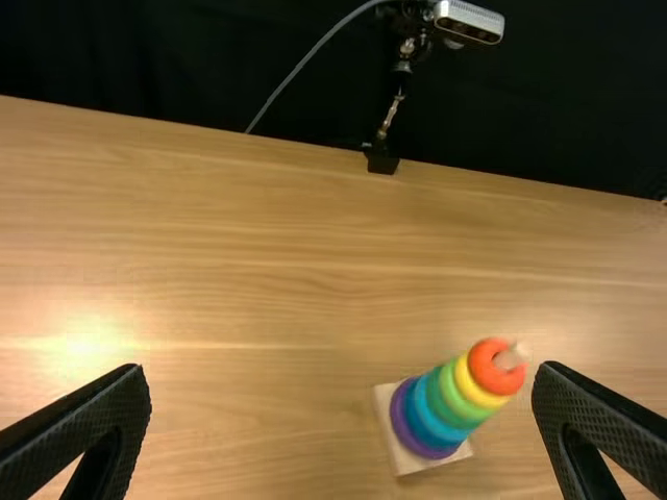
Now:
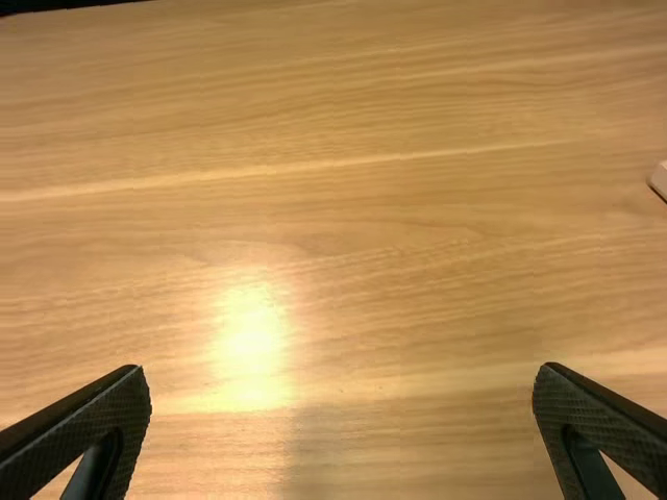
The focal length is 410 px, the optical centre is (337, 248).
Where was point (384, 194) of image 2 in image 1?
[203, 380]
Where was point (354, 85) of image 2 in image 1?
[205, 264]
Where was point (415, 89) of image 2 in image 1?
[249, 277]
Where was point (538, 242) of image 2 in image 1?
[291, 432]
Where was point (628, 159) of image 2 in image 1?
[365, 369]
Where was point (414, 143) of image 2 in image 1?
[235, 333]
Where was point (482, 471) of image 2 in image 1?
out of view
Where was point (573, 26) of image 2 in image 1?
[373, 235]
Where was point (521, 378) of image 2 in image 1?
out of view
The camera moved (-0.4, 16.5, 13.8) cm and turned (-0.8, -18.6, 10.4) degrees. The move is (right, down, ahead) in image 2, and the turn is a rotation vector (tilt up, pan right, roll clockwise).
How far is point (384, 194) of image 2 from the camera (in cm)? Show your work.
Match in image 1: (203, 380)
Lens distortion: small
Corrected for the turn = (203, 380) rotated by (0.8, 18.6, -10.4) degrees = (364, 378)
Disparity in y = 378 - 194 = 184 px
Pixels from centre = 378 - 248 = 130 px
Depth = (focal length * move down - pixels from centre * move ahead) / disparity = (410 * 16.5 - 130 * 13.8) / 184 = (6765 - 1794) / 184 = 4971 / 184 = 27.0 cm
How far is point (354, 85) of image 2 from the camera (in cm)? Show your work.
Match in image 1: (205, 264)
Lens distortion: small
Corrected for the turn = (205, 264) rotated by (0.8, 18.6, -10.4) degrees = (346, 268)
Disparity in y = 268 - 85 = 183 px
Pixels from centre = 268 - 248 = 20 px
Depth = (focal length * move down - pixels from centre * move ahead) / disparity = (410 * 16.5 - 20 * 13.8) / 183 = (6765 - 276) / 183 = 6489 / 183 = 35.5 cm
